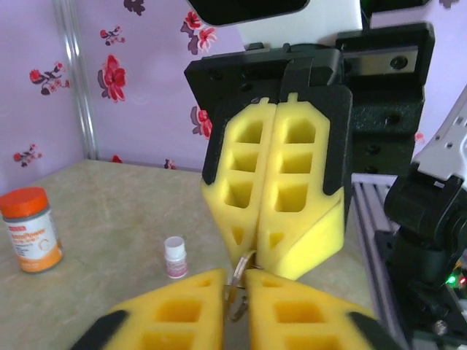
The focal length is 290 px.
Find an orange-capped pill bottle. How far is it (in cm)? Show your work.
Location: (31, 230)
Endpoints: (19, 188), (41, 270)
Size in pixels = √((41 - 19)² + (270 - 188)²) = 85 px
True size ≈ 11.4 cm
Distance = focal length × true size / size in pixels = 290 × 11.4 / 85 = 38.9 cm
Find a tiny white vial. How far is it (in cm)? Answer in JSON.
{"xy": [176, 257], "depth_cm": 37.2}
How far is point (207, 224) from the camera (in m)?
0.511
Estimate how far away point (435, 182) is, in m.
0.321
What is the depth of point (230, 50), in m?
0.654
